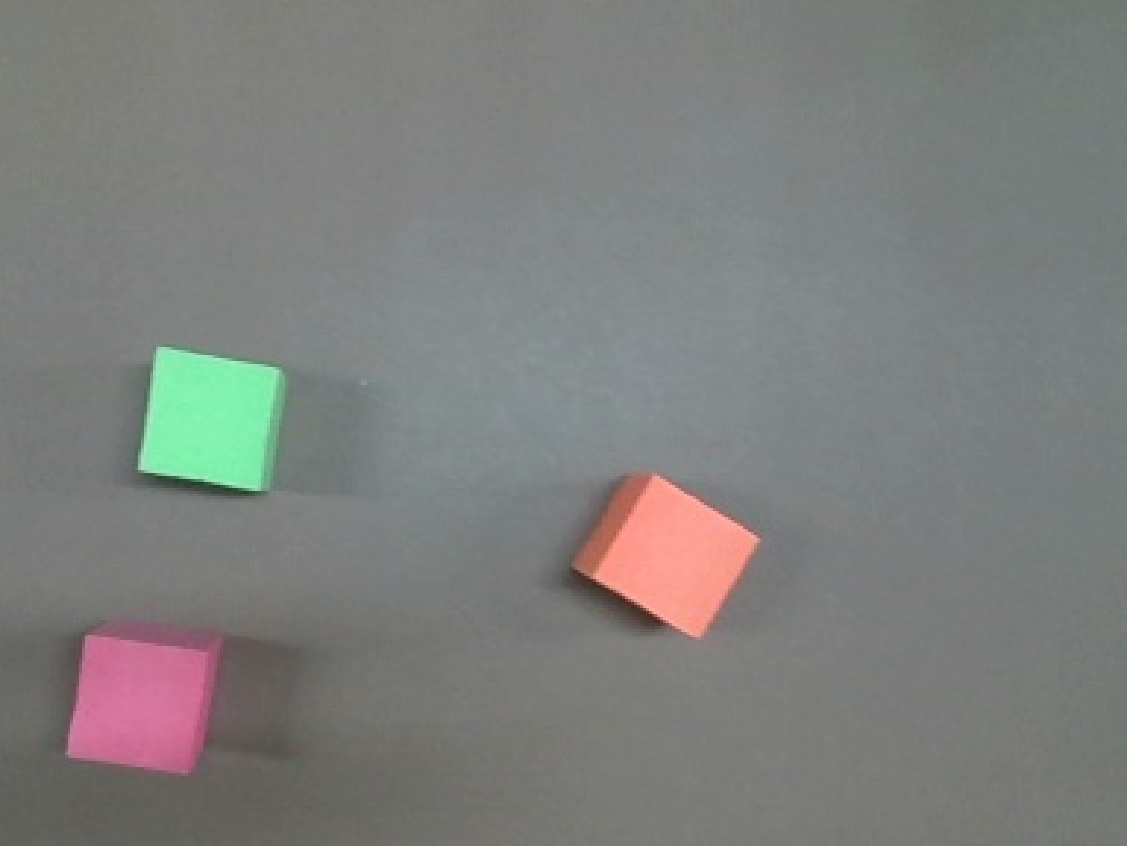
the deep pink block at x=145, y=680 width (cm)	6.2
the deep pink block at x=145, y=680 camera distance (cm)	53.8
